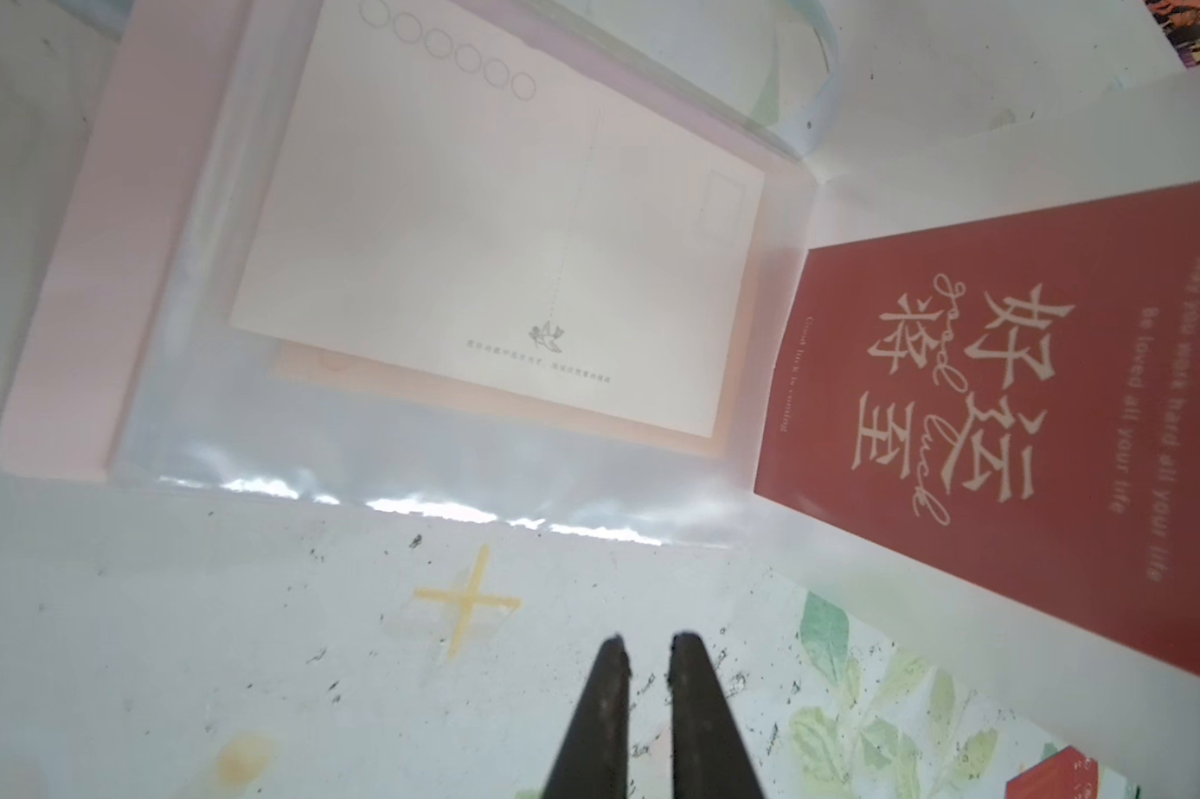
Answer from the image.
Query: Check whether the width of the cream card is under 0.07 m. Format: JSON
Result: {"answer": false}
Query: How long would the cream card be if I held it up to a ruler in m? Format: JSON
Result: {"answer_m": 0.144}
